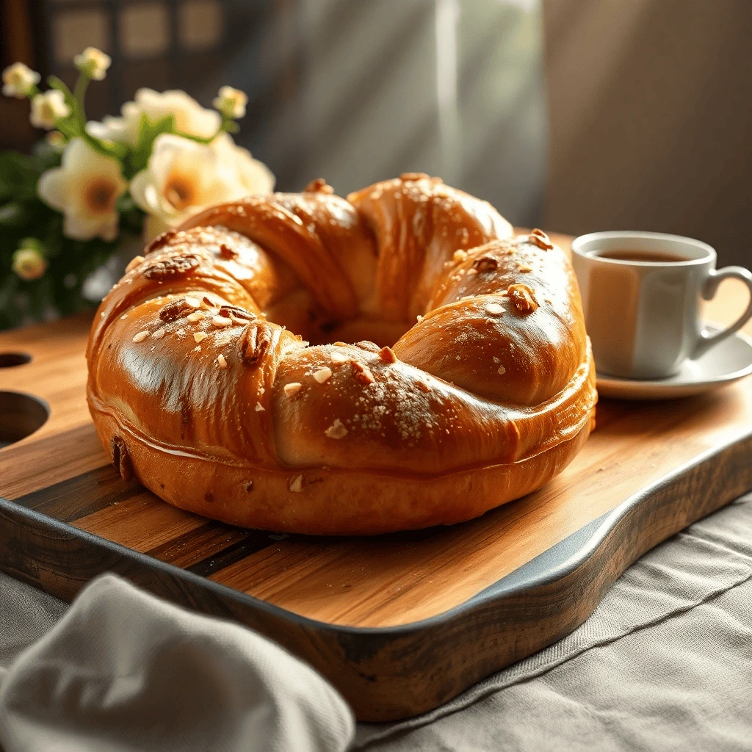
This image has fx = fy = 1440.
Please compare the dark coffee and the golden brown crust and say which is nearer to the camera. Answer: the golden brown crust
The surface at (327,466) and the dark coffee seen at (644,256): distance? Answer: 27.7 centimetres
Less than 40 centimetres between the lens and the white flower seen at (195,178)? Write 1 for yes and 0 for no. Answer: 0
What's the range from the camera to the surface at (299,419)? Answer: 64.1 centimetres
